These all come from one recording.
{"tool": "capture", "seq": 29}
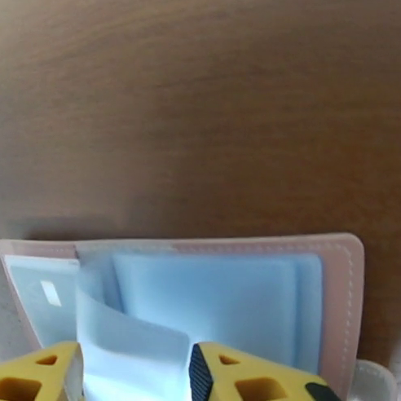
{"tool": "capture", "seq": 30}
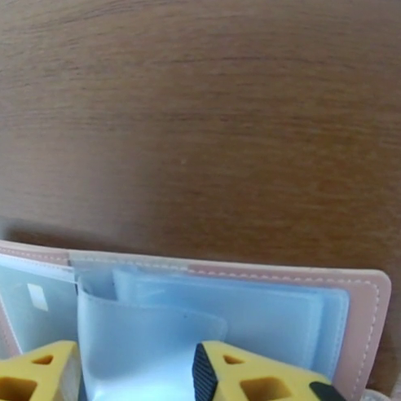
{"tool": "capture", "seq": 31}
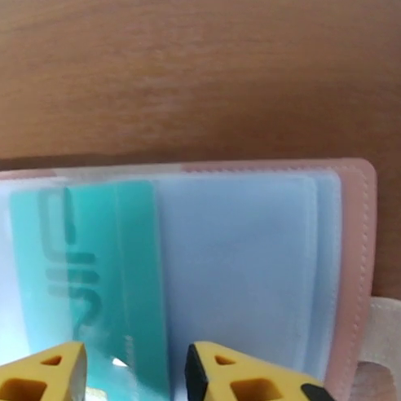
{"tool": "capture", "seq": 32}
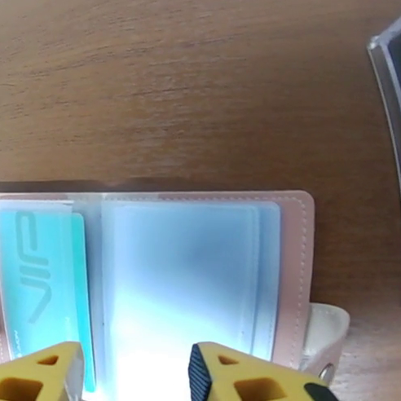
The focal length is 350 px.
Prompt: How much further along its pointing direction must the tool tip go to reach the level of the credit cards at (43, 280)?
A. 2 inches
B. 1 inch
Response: A

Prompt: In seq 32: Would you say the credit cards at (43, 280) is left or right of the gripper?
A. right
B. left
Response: B

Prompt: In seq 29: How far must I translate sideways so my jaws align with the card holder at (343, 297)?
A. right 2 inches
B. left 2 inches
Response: A

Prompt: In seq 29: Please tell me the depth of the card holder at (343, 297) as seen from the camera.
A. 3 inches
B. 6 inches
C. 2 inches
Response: A

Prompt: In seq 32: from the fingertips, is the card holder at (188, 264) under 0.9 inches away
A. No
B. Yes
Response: A

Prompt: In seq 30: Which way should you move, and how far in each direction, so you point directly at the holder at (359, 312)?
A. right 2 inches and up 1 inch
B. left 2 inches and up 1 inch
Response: A

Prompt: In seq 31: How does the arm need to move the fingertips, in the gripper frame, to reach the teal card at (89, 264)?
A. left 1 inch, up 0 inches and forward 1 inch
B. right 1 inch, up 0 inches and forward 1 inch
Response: A

